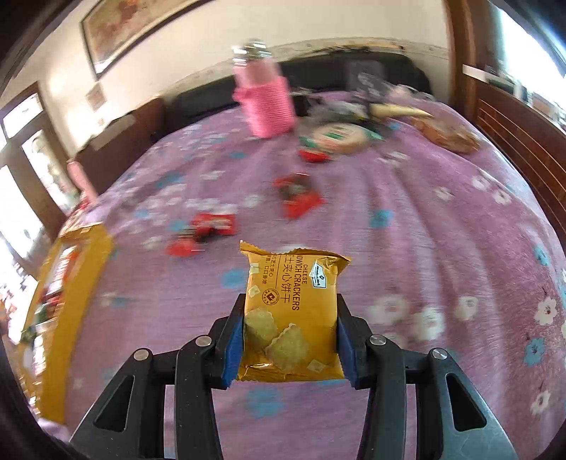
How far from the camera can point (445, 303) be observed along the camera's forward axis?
0.398 feet

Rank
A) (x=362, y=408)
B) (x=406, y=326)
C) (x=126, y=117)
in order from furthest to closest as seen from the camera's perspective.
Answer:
1. (x=126, y=117)
2. (x=406, y=326)
3. (x=362, y=408)

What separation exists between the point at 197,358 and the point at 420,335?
0.131 meters

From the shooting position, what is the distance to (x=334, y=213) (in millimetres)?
199

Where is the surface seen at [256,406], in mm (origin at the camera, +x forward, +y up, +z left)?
(109, -104, 20)

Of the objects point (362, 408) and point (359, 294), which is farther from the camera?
point (359, 294)

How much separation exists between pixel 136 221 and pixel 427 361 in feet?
1.234

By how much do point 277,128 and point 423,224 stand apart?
0.939 feet

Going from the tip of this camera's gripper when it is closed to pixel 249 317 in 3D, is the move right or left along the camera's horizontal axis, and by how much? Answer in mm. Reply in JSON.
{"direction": "left", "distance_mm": 20}

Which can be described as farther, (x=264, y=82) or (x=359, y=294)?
(x=264, y=82)

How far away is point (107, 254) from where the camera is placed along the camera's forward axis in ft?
0.791

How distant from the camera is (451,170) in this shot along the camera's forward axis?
0.616ft

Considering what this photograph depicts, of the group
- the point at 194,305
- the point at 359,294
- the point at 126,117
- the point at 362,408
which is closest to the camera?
the point at 362,408

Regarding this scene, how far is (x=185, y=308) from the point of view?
6.61 inches

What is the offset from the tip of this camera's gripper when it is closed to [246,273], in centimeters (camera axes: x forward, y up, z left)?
(5.1, 1.1, 3.7)

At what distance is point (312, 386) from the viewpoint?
0.371ft

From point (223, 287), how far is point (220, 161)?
22.4cm

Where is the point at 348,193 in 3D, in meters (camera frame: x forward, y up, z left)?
(0.211, 0.051, -0.061)

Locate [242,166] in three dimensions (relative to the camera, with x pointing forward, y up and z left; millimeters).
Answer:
(295, 111, 67)

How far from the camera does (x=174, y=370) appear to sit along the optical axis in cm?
6.3

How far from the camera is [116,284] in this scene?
20.5cm

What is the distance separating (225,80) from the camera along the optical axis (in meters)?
1.148

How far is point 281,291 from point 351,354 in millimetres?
45

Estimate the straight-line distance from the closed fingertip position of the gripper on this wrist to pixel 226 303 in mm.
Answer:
63

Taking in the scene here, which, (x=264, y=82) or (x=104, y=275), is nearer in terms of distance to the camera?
(x=104, y=275)

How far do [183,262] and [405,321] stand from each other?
205 millimetres

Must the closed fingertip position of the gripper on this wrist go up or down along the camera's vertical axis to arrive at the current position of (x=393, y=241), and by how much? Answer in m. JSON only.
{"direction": "up", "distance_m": 0.038}
